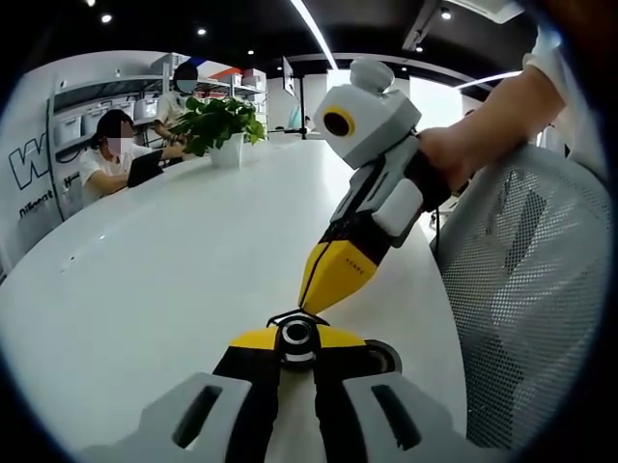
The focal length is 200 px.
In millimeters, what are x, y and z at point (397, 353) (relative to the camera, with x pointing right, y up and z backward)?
(59, -75, -103)

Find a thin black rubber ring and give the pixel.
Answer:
[288, 314]

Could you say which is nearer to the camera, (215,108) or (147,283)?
(147,283)

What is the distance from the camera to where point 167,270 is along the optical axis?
0.656 feet

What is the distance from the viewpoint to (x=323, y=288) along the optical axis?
0.11m

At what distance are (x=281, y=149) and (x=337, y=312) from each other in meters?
1.14

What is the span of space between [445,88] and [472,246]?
6707mm

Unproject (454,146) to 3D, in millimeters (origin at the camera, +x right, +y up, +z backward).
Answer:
(126, 74, -124)

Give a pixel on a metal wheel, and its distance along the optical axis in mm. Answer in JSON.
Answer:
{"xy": [296, 333], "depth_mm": 121}

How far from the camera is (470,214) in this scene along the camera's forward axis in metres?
0.19

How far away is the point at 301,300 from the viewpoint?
0.12 meters

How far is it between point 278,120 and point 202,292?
576.6 cm

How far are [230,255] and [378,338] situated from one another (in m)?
0.18

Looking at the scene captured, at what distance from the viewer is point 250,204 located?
1.212ft

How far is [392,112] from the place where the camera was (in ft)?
0.36

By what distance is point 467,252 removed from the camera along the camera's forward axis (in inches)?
6.89

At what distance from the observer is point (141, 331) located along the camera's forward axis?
12.3 centimetres

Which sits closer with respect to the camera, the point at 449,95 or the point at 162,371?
the point at 162,371

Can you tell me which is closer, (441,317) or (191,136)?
(441,317)
